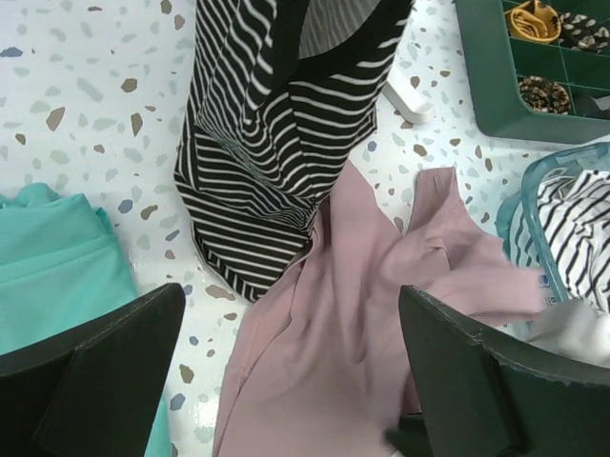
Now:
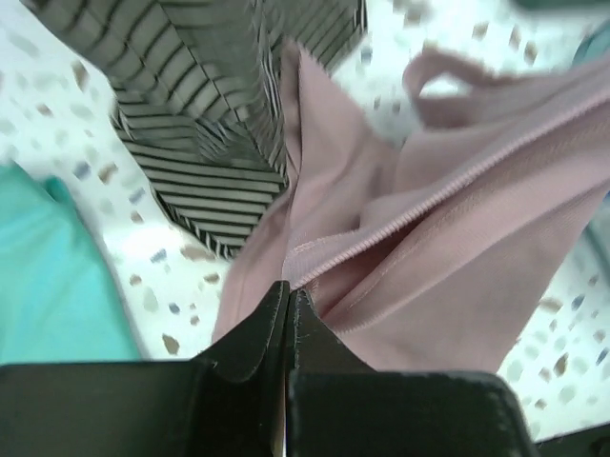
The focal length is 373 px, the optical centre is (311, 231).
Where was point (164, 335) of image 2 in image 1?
[181, 365]
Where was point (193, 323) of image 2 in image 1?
[209, 355]
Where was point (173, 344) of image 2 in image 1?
[189, 373]
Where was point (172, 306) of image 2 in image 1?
[191, 338]
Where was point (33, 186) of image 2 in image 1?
[93, 217]
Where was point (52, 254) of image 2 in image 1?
[95, 279]
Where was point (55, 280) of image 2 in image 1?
[93, 303]
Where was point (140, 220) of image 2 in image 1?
[172, 257]
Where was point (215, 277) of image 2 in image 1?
[234, 315]
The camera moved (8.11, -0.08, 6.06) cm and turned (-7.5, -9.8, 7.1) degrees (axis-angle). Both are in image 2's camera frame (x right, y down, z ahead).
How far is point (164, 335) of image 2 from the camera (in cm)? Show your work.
Same point in image 1: (181, 365)
Lens distortion: small
Without the rotation = (181, 365) rotated by (7.5, 9.8, -7.1) degrees = (266, 318)
Disparity in x = 266 - 164 = 102 px
Pixels from centre = 266 - 311 = -45 px
Depth = (focal length · move right - pixels from centre · move ahead) / disparity = (373 · 8.11 - (-45) · 6.06) / 102 = (3025.03 - (-272.7)) / 102 = 3297.73 / 102 = 32.3 cm
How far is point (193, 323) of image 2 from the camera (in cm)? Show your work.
Same point in image 1: (209, 355)
Lens distortion: small
Without the rotation = (209, 355) rotated by (7.5, 9.8, -7.1) degrees = (289, 307)
Disparity in x = 289 - 193 = 96 px
Pixels from centre = 289 - 311 = -22 px
Depth = (focal length · move right - pixels from centre · move ahead) / disparity = (373 · 8.11 - (-22) · 6.06) / 96 = (3025.03 - (-133.32)) / 96 = 3158.35 / 96 = 32.9 cm
